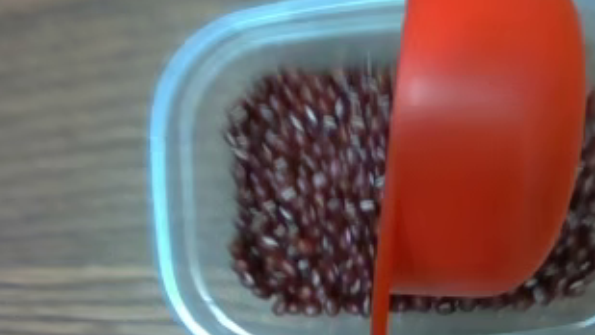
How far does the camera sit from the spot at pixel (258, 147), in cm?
Approximately 23.2 cm
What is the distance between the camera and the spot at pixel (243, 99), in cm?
Approximately 23.2 cm
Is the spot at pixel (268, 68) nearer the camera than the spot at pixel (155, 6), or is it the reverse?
The spot at pixel (268, 68)
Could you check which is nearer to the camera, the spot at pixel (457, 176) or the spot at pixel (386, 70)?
The spot at pixel (457, 176)
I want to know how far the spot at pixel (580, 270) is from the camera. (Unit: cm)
Approximately 19.8 cm
